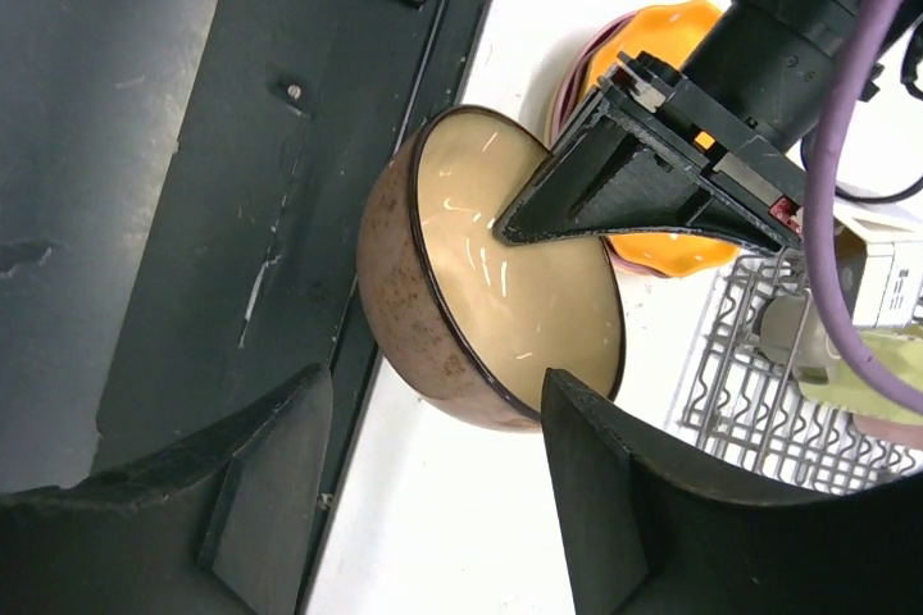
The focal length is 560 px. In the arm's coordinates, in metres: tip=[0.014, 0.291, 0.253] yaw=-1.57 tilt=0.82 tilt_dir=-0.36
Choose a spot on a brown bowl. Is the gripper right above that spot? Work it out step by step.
Brown bowl: at (489, 313)
Where the gripper would land: (399, 351)
Offset right in the image ≈ 0.060 m
Offset up in the image ≈ 0.002 m
Image right, in the arm's axes = (cos(yaw), sin(yaw)) = (cos(-1.57), sin(-1.57)) = (0.001, -1.000)
Image up, in the arm's axes = (-sin(yaw), cos(yaw)) = (1.000, 0.001)
Move = offset right × image right + offset up × image up = 0.060 × (0.001, -1.000) + 0.002 × (1.000, 0.001) = (0.002, -0.060) m
New position = tip + move = (0.014, 0.291) + (0.002, -0.060) = (0.016, 0.231) m
Distance to move = √(0.002² + (-0.060)²) = 0.060 m
Lined up (within 0.02 m)? 0.060 ≥ 0.02, so no
